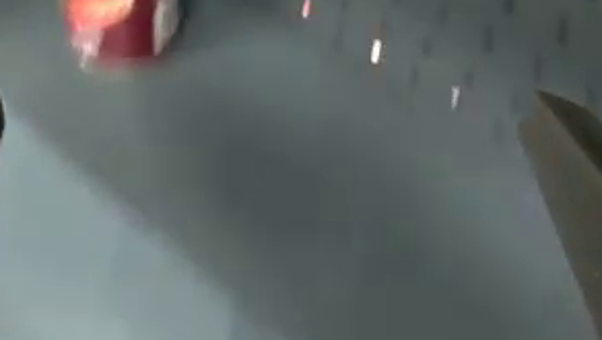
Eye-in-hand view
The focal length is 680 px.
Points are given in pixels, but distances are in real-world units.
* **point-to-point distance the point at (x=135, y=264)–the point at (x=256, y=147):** 91 mm
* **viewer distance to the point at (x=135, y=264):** 324 mm
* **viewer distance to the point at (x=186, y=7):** 403 mm
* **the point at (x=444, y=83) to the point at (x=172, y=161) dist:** 153 mm
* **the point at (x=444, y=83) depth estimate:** 376 mm
